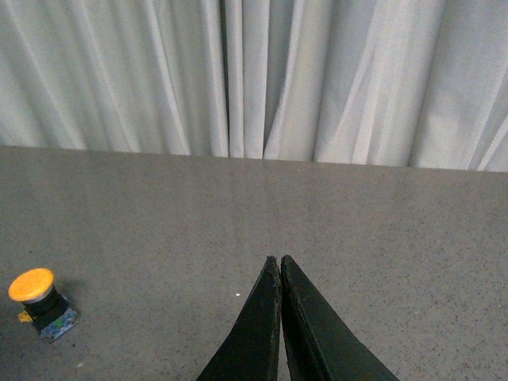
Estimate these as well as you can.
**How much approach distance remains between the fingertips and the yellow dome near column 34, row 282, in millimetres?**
146 millimetres.

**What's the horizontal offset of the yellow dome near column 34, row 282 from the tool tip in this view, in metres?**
0.224 metres left.

